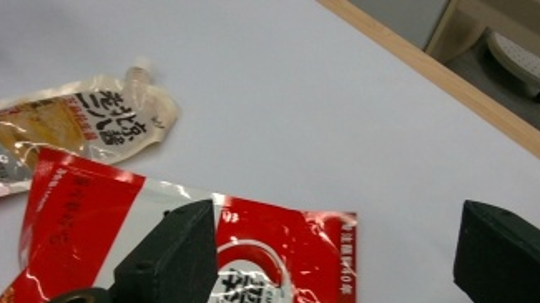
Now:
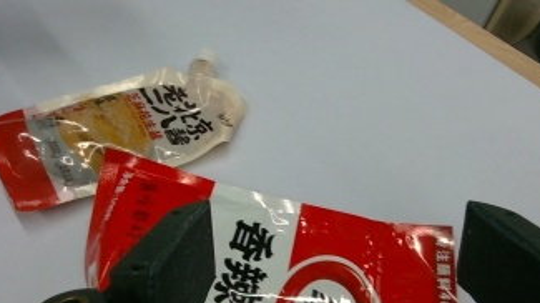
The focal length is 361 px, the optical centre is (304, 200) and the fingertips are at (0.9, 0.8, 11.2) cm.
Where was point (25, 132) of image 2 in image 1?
out of view
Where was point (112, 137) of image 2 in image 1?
[47, 137]
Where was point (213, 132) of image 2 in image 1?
[146, 134]
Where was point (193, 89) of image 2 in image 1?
[129, 94]
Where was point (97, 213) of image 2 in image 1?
[31, 205]
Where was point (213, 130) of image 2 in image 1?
[146, 132]
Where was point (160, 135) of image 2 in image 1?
[95, 136]
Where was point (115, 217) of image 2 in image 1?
[47, 208]
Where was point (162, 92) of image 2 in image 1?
[98, 97]
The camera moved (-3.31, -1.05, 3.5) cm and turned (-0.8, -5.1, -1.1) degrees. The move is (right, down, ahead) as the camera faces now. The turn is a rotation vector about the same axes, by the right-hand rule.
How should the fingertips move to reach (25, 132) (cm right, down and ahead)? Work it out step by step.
In image 1: out of view, so can't triangulate
Estimated depth ≈ 21.6 cm
Right of the camera = (x - centre x) · depth / focal length = (25 - 304) · 21.6 / 361 = -16.7 cm
Down from the camera = (y - centre y) · depth / focal length = (132 - 200) · 21.6 / 361 = -4.1 cm
Offset = (right, down, depth) - fingertips = (-16.7, -4.1, 21.6) - (0.9, 0.8, 11.2) = (-17.6, -4.9, 10.4) cm
If I closed now, would that point be between the fingertips? no
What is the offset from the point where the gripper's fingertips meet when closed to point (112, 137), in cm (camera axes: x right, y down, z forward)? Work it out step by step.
In image 1: (47, 137)
Lens distortion: small
Without the rotation = (47, 137) rotated by (0.8, 5.1, 1.1) degrees = (93, 131)
Parallax in x = 93 - 112 = -19 px
Pixels from centre = 93 - 304 = -211 px
Depth = (focal length · move right - pixels from centre · move ahead) / parallax = (361 · (-3.31) - (-211) · 3.5) / (-19) = (-1194.91 - (-738.5)) / (-19) = -456.41 / (-19) = 24.0 cm
Right of the camera = (x - centre x) · depth / focal length = (112 - 304) · 24.0 / 361 = -12.8 cm
Down from the camera = (y - centre y) · depth / focal length = (137 - 200) · 24.0 / 361 = -4.2 cm
Offset = (right, down, depth) - fingertips = (-12.8, -4.2, 24.0) - (0.9, 0.8, 11.2) = (-13.7, -5.0, 12.8) cm
If I closed now, would that point be between the fingertips? no
